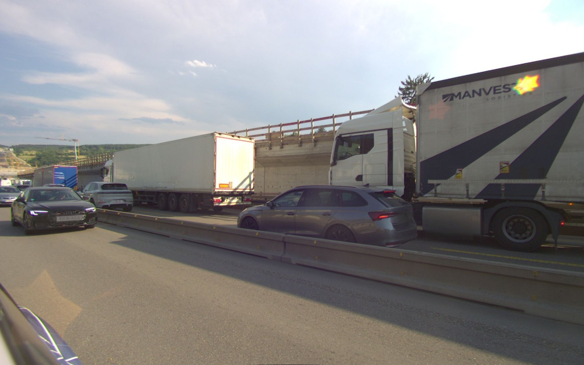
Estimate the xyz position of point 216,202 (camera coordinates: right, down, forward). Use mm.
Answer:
(-3372, 979, 14408)

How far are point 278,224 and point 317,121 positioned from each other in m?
12.4

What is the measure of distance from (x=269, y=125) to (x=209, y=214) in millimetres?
7824

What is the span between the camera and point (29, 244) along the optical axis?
789 cm

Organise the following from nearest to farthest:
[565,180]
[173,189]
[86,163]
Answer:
[565,180]
[173,189]
[86,163]

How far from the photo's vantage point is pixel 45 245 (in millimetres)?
7720

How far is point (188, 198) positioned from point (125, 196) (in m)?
3.56

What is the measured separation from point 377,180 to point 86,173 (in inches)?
2253

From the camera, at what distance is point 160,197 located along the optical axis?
18.4 meters

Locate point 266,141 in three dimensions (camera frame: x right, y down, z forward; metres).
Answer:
(-1.46, -2.77, 21.47)

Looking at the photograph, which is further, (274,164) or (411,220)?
(274,164)

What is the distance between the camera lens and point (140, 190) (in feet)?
65.1

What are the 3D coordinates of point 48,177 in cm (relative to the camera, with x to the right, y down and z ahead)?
(-3223, -53, 4088)

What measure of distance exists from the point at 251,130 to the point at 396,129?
50.2 feet

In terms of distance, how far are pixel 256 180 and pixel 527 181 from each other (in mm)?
11726

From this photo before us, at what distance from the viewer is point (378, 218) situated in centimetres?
548

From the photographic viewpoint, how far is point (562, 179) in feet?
20.2

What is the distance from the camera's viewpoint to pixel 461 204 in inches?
345

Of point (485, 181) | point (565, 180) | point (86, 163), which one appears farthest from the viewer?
point (86, 163)

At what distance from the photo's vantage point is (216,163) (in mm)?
14300

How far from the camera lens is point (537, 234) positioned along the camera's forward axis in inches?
260

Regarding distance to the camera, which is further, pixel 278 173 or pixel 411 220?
pixel 278 173

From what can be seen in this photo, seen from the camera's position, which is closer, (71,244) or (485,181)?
(485,181)
